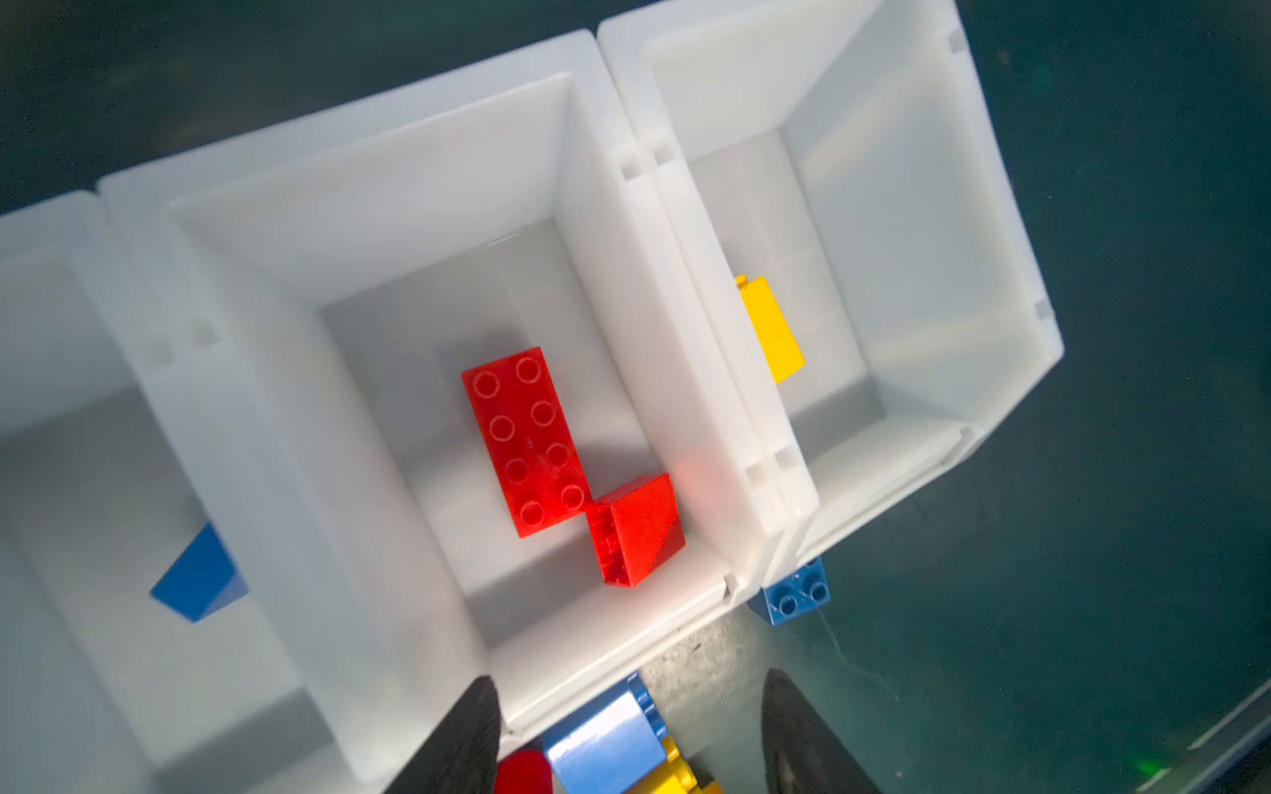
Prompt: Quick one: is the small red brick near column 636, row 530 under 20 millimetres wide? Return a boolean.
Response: false

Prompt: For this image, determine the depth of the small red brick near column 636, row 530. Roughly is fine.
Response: 7 inches

